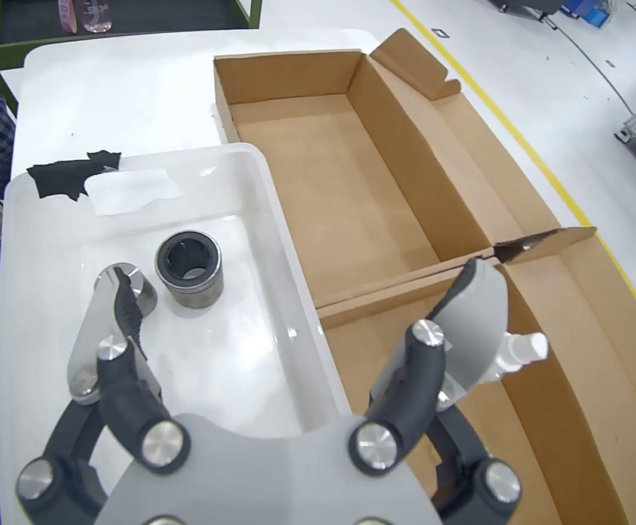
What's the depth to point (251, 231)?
about 30.1 cm
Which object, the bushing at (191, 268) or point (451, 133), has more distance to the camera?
point (451, 133)
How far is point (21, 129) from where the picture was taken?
about 28.7 cm
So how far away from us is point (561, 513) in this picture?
about 28.1 cm
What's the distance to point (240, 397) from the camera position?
about 25.1 cm
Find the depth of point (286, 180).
about 34.8 cm
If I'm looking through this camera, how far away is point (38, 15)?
about 57.6 cm
